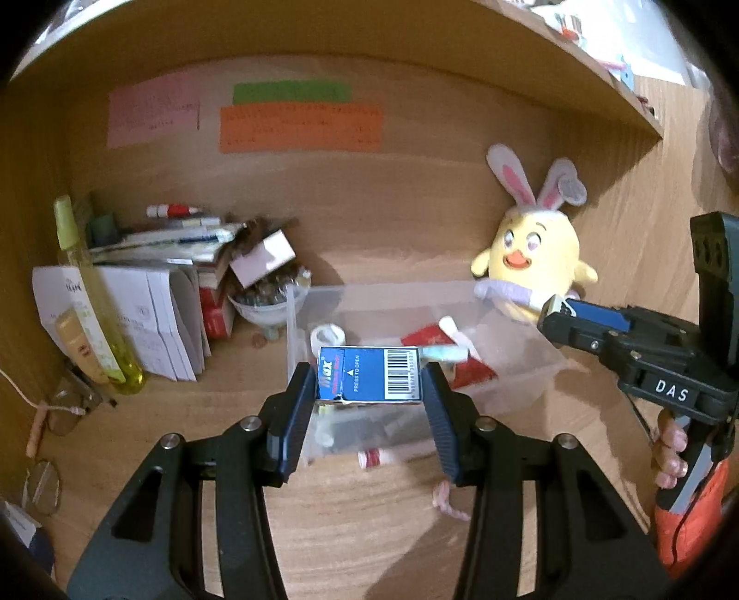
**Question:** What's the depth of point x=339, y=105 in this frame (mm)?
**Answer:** 292 mm

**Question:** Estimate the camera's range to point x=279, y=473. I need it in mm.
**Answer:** 64 mm

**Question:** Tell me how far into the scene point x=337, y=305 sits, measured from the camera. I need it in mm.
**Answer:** 312 mm

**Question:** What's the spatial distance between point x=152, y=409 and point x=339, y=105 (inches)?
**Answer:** 16.1 in

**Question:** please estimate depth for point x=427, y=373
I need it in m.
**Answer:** 0.109 m

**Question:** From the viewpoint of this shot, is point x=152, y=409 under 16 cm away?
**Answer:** no

